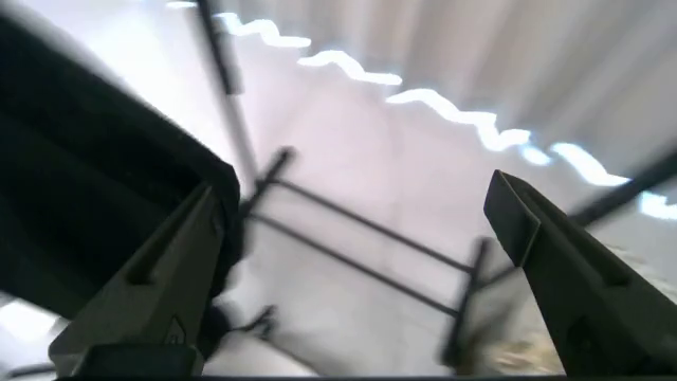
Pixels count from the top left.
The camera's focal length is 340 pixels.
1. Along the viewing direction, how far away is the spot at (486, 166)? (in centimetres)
120cm.
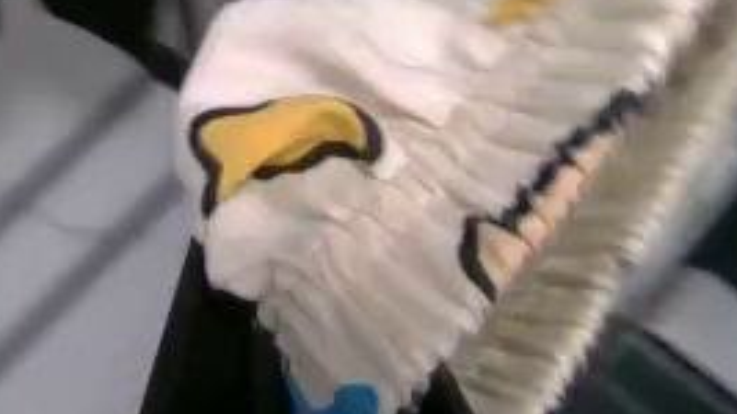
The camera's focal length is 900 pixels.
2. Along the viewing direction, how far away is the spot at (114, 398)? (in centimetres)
100cm.
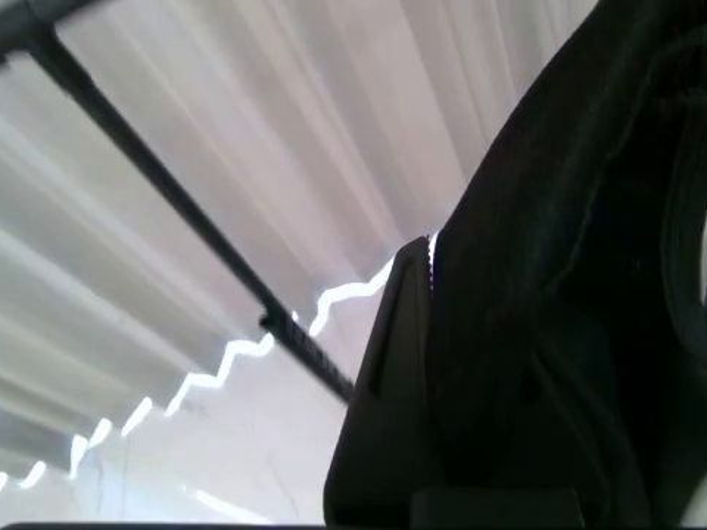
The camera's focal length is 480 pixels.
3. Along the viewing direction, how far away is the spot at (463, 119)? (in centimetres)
127cm.
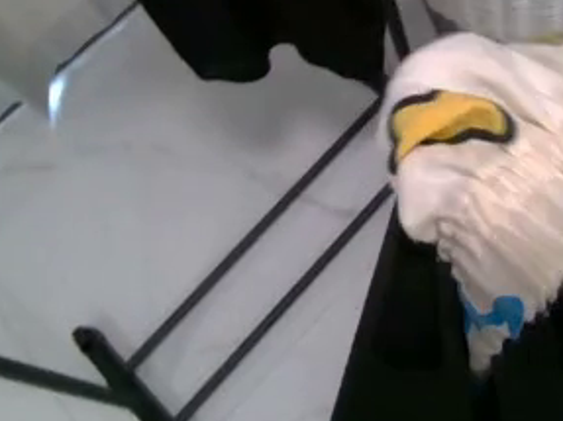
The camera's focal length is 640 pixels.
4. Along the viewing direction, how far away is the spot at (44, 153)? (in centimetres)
145cm.
